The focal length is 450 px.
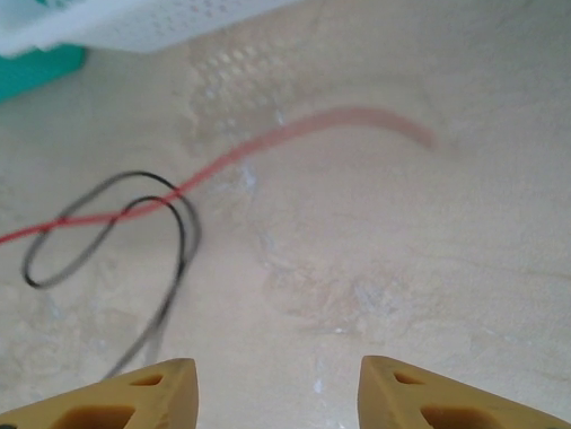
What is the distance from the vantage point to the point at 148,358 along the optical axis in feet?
1.044

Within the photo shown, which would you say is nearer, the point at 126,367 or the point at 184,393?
the point at 184,393

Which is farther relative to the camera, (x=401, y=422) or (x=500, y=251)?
(x=500, y=251)

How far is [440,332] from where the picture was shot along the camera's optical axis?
0.222 metres

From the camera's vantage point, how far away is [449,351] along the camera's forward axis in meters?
0.220

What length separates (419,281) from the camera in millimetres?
230

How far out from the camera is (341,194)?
255 millimetres

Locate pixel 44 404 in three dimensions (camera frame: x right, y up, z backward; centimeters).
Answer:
(-3.9, -3.1, -7.0)

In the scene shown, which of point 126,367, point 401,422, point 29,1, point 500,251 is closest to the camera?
point 401,422

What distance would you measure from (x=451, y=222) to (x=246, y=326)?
0.138 metres

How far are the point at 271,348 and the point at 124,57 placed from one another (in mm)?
259

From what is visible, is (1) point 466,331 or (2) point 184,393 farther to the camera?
(1) point 466,331

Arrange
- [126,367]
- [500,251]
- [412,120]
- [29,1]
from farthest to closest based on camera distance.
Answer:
[126,367] > [29,1] > [412,120] > [500,251]

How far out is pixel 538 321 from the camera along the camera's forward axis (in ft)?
0.663

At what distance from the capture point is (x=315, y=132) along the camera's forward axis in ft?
0.874

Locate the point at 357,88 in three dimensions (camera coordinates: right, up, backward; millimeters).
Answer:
(41, 72, -255)

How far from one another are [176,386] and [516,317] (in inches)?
7.14

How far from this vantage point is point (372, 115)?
0.818 feet

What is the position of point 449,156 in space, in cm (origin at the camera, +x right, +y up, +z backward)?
(8.3, 2.9, -22.7)

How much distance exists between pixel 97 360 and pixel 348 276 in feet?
0.730

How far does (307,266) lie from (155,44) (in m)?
0.193

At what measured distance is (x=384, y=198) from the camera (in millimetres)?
242

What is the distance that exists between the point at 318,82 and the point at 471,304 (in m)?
0.150
